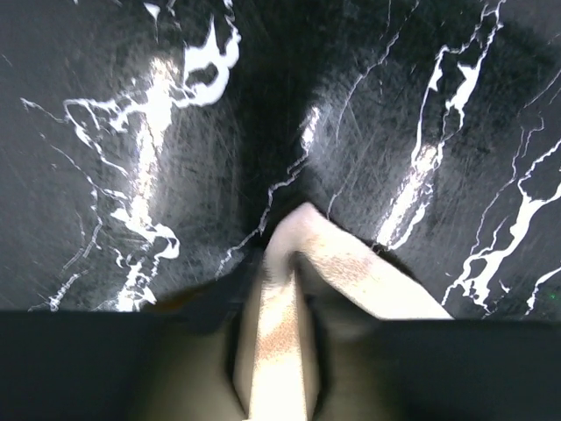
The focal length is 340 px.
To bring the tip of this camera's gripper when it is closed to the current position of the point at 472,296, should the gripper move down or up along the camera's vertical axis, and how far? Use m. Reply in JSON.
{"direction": "down", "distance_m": 0.024}

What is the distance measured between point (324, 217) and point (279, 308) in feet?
0.156

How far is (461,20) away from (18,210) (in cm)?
17.5

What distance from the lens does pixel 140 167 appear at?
127 millimetres

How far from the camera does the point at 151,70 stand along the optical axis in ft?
0.366

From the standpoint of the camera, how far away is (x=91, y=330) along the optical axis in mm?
33

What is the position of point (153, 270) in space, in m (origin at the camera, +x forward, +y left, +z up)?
(0.151, 0.057, -0.025)

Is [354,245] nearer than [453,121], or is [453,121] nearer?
[453,121]

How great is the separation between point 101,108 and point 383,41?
9.8 cm

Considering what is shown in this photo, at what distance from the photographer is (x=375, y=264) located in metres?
0.156

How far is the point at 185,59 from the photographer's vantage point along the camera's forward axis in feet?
0.364

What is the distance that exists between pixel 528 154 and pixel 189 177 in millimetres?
137

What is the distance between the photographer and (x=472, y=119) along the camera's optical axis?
13.0cm

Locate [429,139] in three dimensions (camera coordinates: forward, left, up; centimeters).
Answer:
(13.2, -5.7, 2.9)

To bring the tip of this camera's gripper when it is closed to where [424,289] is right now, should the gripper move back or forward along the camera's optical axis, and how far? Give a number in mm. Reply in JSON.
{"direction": "forward", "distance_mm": 21}

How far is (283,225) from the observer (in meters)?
0.142

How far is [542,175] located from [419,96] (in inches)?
2.77

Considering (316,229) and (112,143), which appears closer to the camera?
(112,143)

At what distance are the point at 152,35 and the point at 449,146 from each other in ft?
0.375

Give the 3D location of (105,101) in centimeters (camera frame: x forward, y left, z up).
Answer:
(11.5, 6.0, 3.8)

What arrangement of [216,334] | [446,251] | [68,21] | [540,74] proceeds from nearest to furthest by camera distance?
[216,334]
[68,21]
[540,74]
[446,251]

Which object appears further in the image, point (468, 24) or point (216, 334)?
point (468, 24)

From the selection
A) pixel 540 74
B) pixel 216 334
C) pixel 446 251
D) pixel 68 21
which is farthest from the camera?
pixel 446 251

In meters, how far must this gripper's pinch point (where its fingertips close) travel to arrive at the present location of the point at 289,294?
0.019

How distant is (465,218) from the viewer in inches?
6.00

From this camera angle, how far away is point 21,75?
10.9cm

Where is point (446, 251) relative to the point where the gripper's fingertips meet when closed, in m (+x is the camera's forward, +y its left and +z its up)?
(0.011, -0.080, 0.002)
